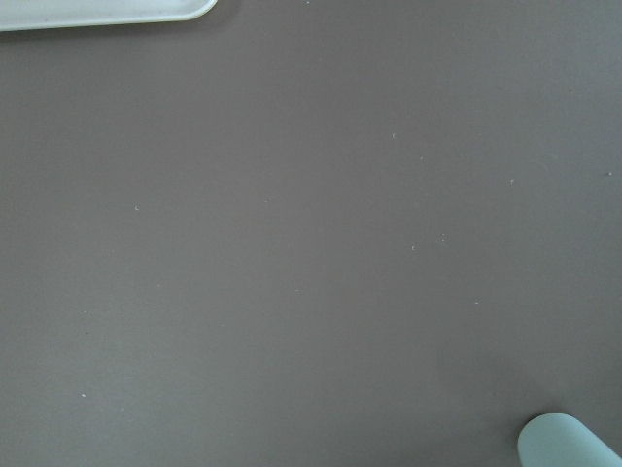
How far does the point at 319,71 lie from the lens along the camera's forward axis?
0.998 feet

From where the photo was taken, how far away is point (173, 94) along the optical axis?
0.32 metres

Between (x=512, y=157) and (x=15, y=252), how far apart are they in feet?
1.24

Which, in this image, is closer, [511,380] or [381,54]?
[381,54]

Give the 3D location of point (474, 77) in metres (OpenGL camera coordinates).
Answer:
(0.108, 0.105, -0.298)

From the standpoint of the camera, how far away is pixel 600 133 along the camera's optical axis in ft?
0.99

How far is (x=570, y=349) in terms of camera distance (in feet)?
1.12

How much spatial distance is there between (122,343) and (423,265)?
0.812 ft

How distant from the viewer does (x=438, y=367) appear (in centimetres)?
35.4

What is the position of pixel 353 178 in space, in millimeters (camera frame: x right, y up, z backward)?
(30, 41, -321)

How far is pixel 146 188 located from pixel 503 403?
1.058ft

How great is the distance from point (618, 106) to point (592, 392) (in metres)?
0.21

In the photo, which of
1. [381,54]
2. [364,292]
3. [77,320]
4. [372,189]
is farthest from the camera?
[77,320]

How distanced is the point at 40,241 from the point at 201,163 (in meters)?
0.14

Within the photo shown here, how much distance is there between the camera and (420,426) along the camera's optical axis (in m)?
0.37

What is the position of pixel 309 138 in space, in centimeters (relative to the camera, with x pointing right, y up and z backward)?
(-0.1, 6.8, -31.6)

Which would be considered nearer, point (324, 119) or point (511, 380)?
point (324, 119)

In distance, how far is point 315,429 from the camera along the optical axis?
37.6 cm

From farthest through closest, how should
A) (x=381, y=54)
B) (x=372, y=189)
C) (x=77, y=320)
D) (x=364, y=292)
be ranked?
(x=77, y=320) > (x=364, y=292) > (x=372, y=189) > (x=381, y=54)

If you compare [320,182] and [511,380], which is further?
[511,380]

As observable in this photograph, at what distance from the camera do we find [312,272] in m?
0.34

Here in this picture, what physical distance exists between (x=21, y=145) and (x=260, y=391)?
0.860 ft

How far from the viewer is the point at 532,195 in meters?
0.32
